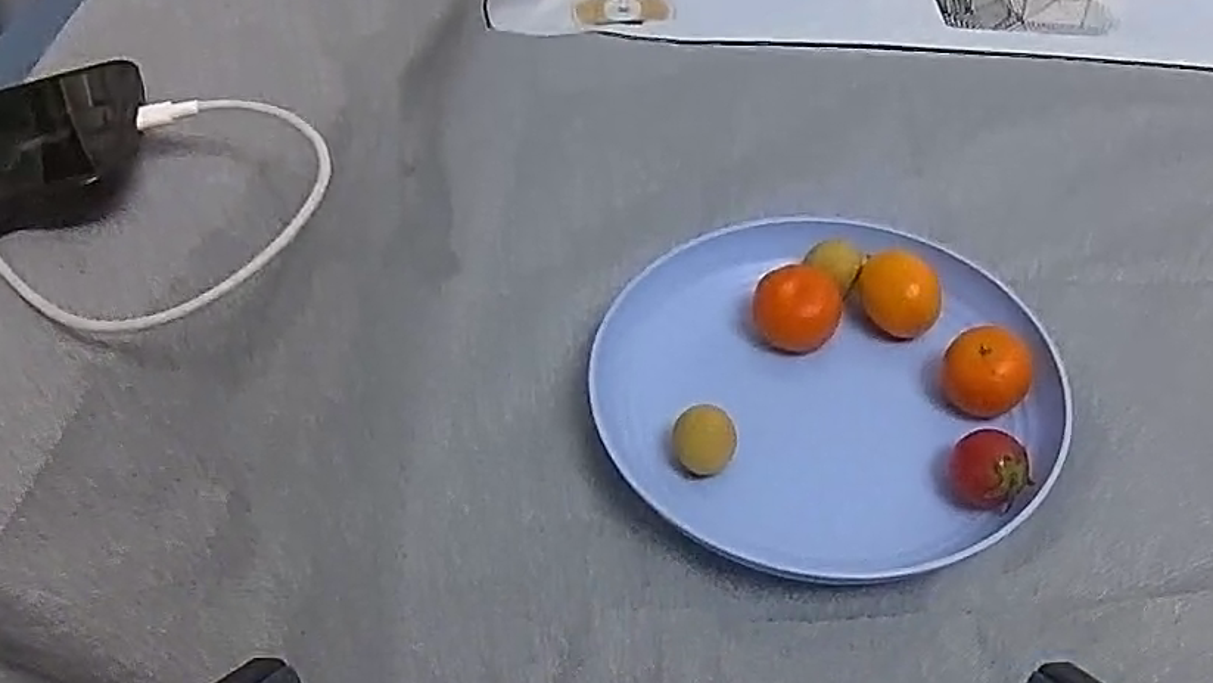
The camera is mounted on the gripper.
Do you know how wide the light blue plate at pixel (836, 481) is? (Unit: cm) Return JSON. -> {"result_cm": 19.4}
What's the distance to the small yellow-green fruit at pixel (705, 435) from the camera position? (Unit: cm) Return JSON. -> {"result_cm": 42.0}
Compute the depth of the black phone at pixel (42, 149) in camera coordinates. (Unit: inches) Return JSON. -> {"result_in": 12.4}
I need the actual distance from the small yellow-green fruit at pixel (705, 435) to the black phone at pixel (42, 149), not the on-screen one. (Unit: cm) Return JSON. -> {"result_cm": 26.4}
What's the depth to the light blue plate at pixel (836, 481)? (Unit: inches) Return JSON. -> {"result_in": 16.8}
